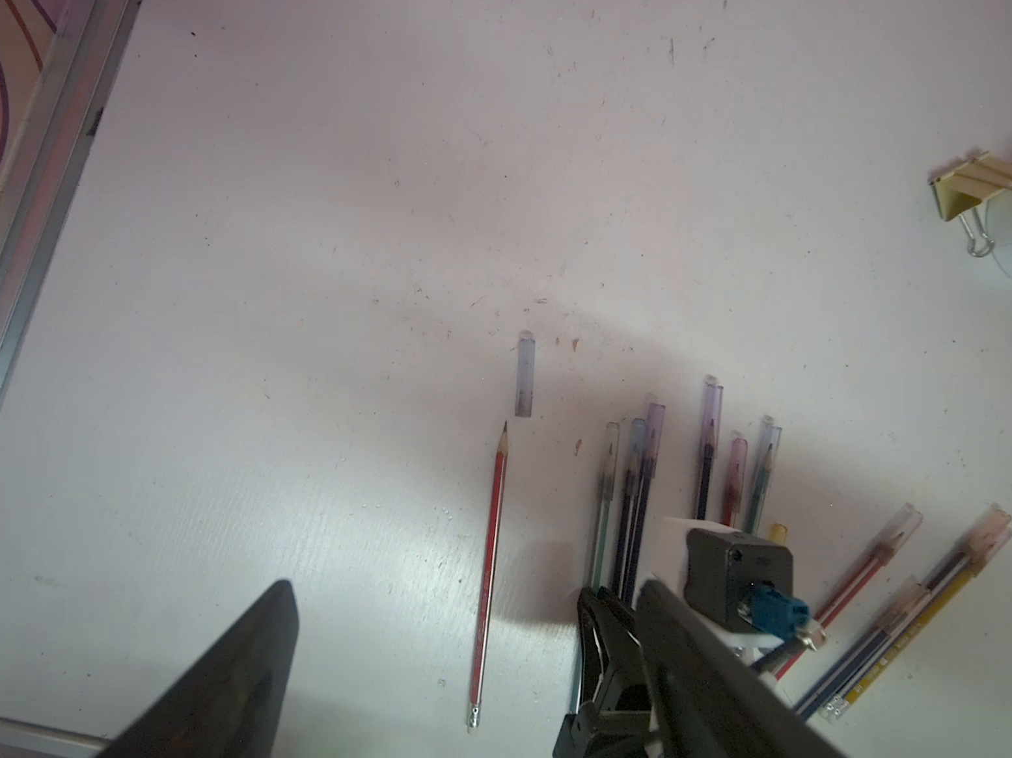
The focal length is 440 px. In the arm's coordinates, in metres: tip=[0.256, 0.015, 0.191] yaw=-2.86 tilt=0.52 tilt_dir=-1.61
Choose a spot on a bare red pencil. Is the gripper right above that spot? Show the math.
Bare red pencil: pixel (500, 458)
Where the gripper would land: (415, 453)
Error right in the picture ~ 0.053 m
Error up in the picture ~ -0.004 m
Picture right, in the arm's axes = (cos(yaw), sin(yaw)) = (cos(-2.86), sin(-2.86)) = (-0.961, -0.278)
Picture up, in the arm's axes = (-sin(yaw), cos(yaw)) = (0.278, -0.961)
Move = error right * picture right + error up * picture up = 0.053 * (-0.961, -0.278) + (-0.004) * (0.278, -0.961) = (-0.052, -0.011) m
Goal = tip + move = (0.256, 0.015) + (-0.052, -0.011) = (0.204, 0.004) m
Distance to move = sqrt((-0.052)**2 + (-0.011)**2) = 0.053 m
Lined up (within 0.02 m)? 0.053 >= 0.02, so no
